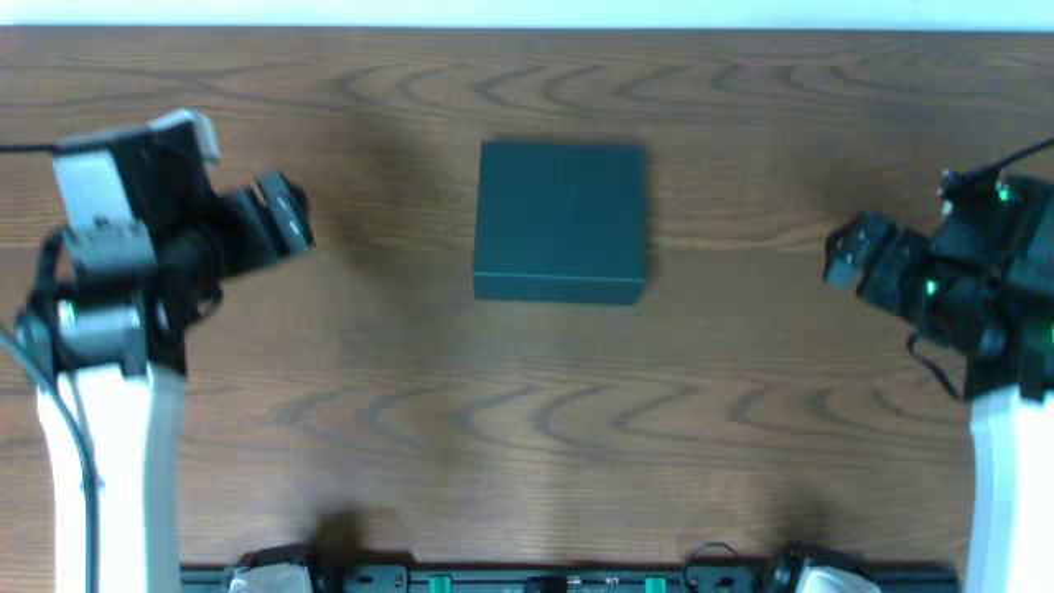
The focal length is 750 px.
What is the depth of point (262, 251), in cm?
59.4
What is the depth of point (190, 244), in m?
0.53
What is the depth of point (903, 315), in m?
0.62
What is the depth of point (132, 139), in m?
0.47
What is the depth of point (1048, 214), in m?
0.48
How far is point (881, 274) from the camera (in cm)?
60.9
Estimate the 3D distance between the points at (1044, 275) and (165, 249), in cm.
57.9
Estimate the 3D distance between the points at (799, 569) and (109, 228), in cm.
62.5
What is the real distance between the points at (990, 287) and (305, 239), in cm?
51.2
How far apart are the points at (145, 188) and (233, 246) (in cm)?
10.4
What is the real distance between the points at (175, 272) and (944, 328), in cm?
53.3
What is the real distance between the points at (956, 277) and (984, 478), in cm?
17.1
